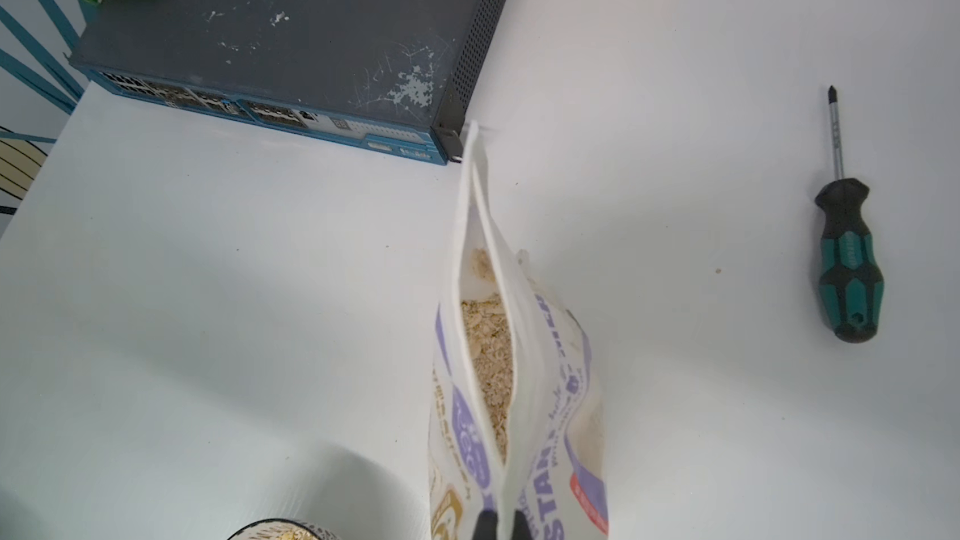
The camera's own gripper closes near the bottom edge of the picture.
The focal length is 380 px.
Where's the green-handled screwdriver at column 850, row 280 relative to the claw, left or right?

Pretty sure it's right.

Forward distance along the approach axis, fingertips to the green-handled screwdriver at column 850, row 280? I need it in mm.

Roughly 157 mm.

